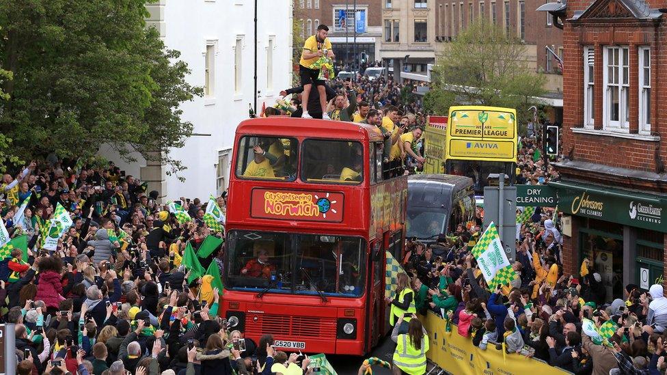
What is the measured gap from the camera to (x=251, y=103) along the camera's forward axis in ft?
159

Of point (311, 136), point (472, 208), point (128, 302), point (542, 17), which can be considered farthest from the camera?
point (542, 17)

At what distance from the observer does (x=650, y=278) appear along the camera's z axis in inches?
896

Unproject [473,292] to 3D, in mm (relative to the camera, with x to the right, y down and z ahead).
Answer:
(2138, 1610, 19297)

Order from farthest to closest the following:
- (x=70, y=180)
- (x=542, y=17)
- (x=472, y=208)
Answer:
(x=542, y=17), (x=472, y=208), (x=70, y=180)

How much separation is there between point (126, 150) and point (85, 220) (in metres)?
7.06

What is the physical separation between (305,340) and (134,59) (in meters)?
11.4

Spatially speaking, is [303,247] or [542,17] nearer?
[303,247]

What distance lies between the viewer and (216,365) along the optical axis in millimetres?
14195

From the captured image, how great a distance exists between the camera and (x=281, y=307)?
19328 millimetres

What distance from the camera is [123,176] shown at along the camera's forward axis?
32969 millimetres

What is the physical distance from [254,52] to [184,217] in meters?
18.9

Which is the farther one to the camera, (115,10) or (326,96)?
(115,10)

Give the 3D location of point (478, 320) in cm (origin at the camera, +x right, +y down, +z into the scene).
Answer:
(201, 185, 1753)

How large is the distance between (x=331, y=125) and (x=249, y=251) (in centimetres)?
232

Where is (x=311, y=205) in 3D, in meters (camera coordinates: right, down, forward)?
(-0.34, 0.28, 19.28)

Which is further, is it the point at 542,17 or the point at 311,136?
the point at 542,17

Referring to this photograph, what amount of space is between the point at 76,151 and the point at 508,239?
11328 mm

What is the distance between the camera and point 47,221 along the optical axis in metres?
21.8

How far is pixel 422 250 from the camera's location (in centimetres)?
2686

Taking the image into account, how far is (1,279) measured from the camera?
1773 cm

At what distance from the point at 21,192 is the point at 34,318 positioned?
9.39 meters

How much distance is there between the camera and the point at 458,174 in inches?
1521
